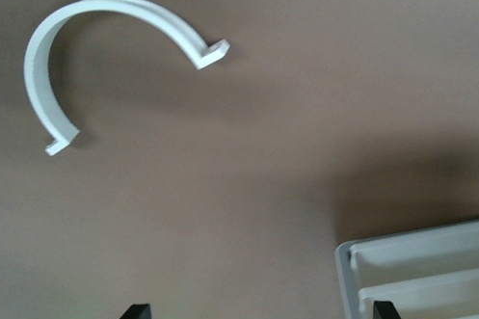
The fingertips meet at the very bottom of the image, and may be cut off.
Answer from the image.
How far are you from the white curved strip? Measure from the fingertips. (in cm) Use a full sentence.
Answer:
The straight-line distance between the gripper tips and the white curved strip is 22.2 cm.
